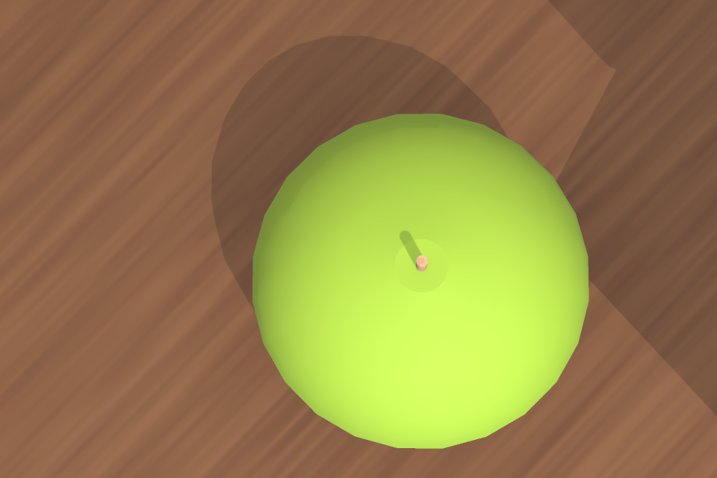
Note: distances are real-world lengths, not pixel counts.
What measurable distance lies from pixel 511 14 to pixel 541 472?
12.6cm

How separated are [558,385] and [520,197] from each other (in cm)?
8.0

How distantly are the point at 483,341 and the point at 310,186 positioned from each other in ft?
0.18

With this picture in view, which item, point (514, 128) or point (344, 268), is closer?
point (344, 268)

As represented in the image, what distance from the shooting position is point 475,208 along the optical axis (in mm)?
305

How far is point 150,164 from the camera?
15.07 inches

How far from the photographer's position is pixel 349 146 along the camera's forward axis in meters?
0.32

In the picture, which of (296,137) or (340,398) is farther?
(296,137)

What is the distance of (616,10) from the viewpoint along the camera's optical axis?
38.4cm

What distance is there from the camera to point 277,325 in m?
0.32

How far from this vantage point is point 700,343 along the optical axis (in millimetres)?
372

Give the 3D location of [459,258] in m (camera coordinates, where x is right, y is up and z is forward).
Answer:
(0.022, -0.004, 0.302)

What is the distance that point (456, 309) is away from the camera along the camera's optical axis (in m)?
0.30

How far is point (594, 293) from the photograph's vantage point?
375 millimetres

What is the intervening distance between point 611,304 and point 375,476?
79mm

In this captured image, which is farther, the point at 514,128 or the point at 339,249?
the point at 514,128

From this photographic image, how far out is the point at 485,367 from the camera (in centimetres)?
30.5

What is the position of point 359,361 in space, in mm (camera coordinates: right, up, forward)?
(0, -27, 306)

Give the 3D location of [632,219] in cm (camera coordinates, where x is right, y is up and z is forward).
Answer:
(7.5, 0.5, 37.7)
